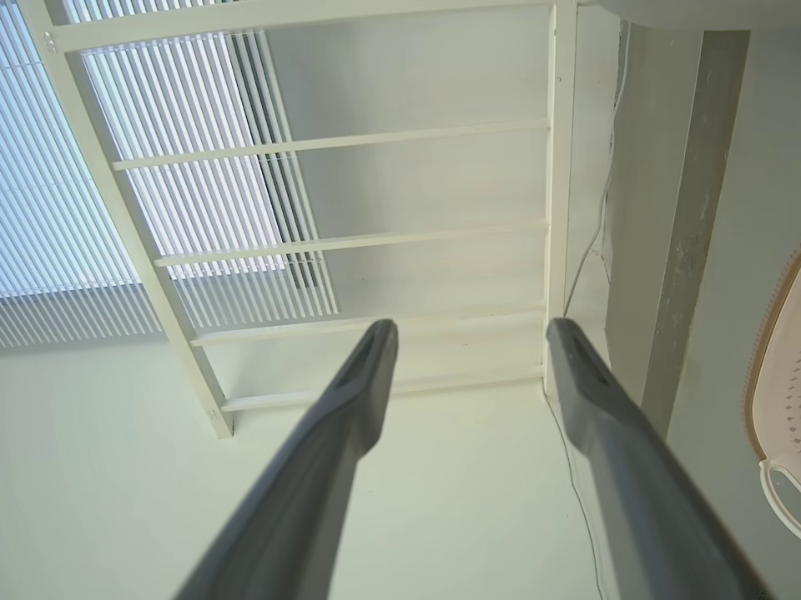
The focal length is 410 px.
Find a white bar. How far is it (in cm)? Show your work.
Position in the image: (513, 126)
Edge pixels: (111, 164), (548, 121)
Apparent size = sqrt((548 - 111)^2 + (164 - 121)^2) = 439 px
Physical size: about 82.5 cm
Distance = focal length * physical size / apparent size = 410 * 82.5 / 439 = 77.1 cm
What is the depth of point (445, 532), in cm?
96.9
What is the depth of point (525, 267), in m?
1.13
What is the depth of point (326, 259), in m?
1.09
